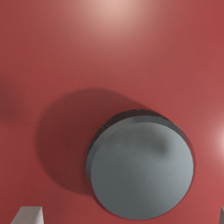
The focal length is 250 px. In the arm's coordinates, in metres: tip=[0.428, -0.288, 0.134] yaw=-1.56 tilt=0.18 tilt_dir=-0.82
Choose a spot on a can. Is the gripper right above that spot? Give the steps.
Can: at (139, 165)
Going straight down, the gripper lands at: (122, 176)
Error right in the picture ≈ 0.013 m
Error up in the picture ≈ 0.008 m
Picture right, in the arm's axes = (cos(yaw), sin(yaw)) = (cos(-1.56), sin(-1.56)) = (0.011, -1.000)
Picture up, in the arm's axes = (-sin(yaw), cos(yaw)) = (1.000, 0.011)
Move = error right × picture right + error up × picture up = 0.013 × (0.011, -1.000) + 0.008 × (1.000, 0.011) = (0.008, -0.013) m
Target = tip + move = (0.428, -0.288) + (0.008, -0.013) = (0.436, -0.301) m
Length of the move = √(0.008² + (-0.013)²) = 0.015 m
Lined up (within 0.02 m)? 0.015 < 0.02, so yes
